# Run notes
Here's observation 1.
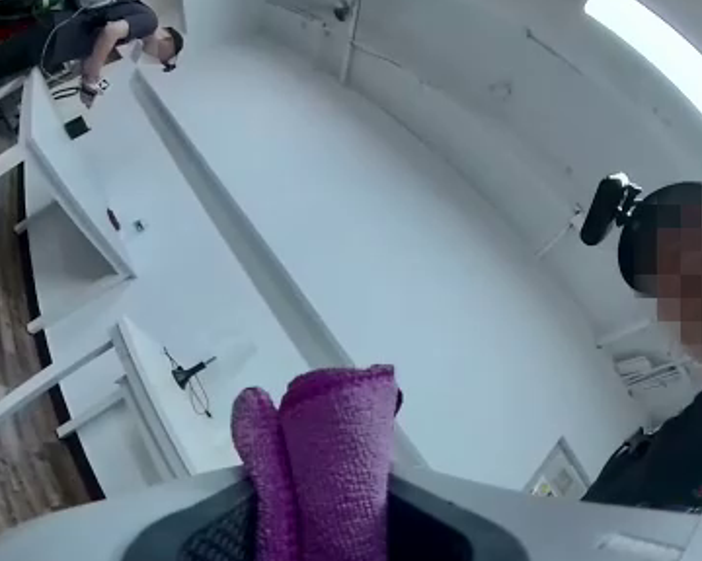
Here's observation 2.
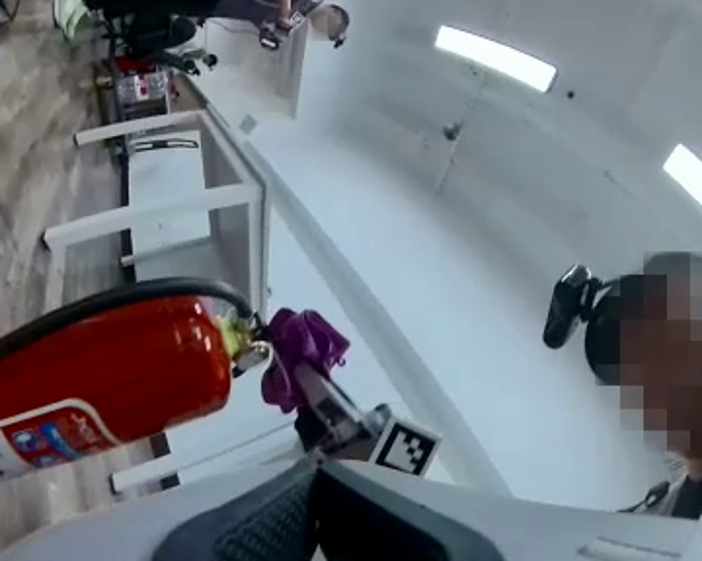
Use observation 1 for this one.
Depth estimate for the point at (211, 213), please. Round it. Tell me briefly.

That's 6 ft.

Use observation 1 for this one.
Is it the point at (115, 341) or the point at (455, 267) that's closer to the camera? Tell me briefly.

Looks like the point at (115, 341).

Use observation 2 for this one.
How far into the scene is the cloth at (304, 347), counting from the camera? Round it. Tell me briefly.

Roughly 1 ft.

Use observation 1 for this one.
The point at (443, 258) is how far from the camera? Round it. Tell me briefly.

6 ft.

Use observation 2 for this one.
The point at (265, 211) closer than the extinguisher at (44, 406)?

no

